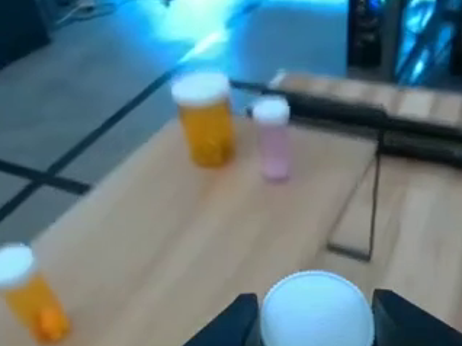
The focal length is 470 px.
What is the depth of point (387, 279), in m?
0.48
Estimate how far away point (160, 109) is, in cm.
241.3
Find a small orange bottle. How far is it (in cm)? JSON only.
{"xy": [10, 274], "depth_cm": 23.9}
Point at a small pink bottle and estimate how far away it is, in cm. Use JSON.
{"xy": [269, 109], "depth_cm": 33.8}
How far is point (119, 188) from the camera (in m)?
0.38
